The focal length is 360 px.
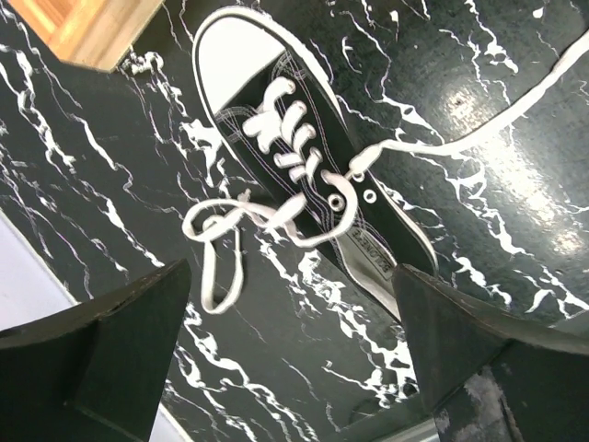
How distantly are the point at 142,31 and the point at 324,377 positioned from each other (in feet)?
1.124

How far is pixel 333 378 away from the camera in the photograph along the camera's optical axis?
332mm

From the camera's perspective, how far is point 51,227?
37.1cm

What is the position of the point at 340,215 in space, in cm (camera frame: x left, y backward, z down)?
(-2.6, -21.1, -0.5)

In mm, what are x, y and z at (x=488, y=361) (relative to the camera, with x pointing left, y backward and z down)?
(-39, -73, 28)

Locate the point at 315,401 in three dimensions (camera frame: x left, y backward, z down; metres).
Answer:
(-0.019, -0.344, 0.170)

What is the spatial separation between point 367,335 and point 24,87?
1.294ft

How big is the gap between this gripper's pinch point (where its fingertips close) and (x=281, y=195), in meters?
0.097

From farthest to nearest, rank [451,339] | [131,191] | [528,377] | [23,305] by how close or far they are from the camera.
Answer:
[23,305] > [131,191] > [451,339] > [528,377]

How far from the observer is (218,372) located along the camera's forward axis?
36.4cm

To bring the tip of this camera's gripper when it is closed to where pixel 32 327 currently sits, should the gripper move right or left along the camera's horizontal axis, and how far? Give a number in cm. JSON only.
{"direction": "left", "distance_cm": 5.3}

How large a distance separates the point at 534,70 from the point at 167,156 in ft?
0.948

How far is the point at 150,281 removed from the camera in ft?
0.363

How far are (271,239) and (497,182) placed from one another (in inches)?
7.15

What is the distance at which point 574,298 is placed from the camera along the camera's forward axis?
26.5 centimetres

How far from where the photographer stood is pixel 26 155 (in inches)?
14.03

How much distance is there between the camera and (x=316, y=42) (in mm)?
267

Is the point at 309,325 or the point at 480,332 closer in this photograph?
the point at 480,332

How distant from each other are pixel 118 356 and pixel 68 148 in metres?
0.326

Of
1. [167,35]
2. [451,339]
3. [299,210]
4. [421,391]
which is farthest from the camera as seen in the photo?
[167,35]

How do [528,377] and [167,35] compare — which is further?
[167,35]

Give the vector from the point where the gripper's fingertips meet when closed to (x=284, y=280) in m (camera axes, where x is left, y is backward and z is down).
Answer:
(0.008, -0.171, 0.031)

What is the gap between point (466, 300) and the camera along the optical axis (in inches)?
4.08

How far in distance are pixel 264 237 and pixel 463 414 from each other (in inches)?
9.59

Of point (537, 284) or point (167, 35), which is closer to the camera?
point (537, 284)

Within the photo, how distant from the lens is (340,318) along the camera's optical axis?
0.316m

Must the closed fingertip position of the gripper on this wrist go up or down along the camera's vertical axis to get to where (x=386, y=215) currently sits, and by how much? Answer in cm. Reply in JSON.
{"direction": "up", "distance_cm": 2.5}
